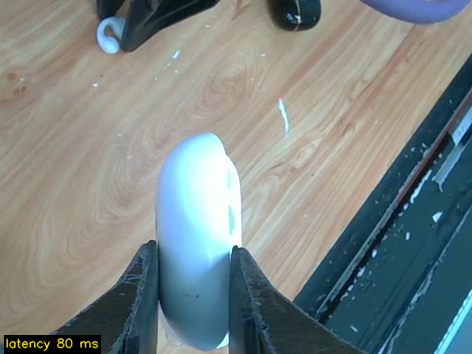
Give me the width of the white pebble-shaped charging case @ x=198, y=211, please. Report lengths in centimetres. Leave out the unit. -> 2.4
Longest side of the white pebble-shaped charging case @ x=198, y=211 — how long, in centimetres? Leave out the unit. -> 6.3
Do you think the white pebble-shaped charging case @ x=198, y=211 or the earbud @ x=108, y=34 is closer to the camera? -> white pebble-shaped charging case
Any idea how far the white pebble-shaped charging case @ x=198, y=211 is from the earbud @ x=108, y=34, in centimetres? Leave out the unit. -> 26.8
